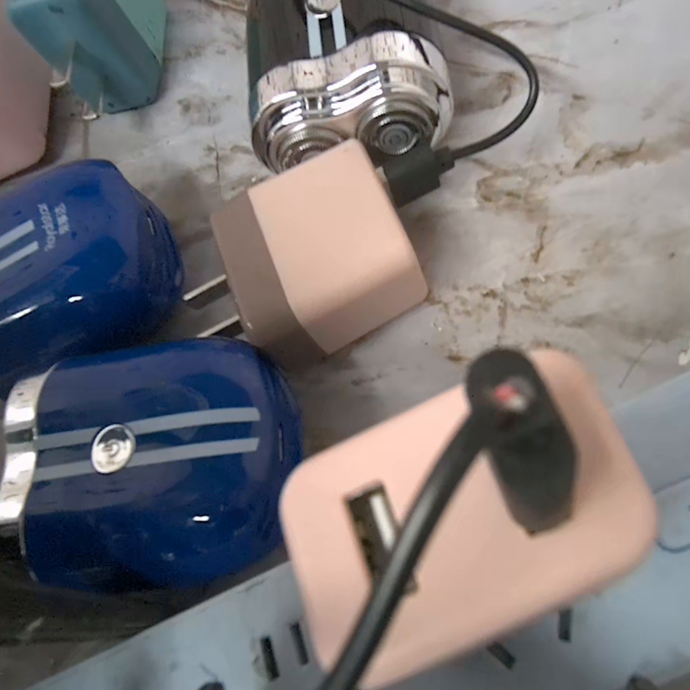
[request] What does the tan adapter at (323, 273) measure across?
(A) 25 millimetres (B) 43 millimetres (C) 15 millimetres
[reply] B
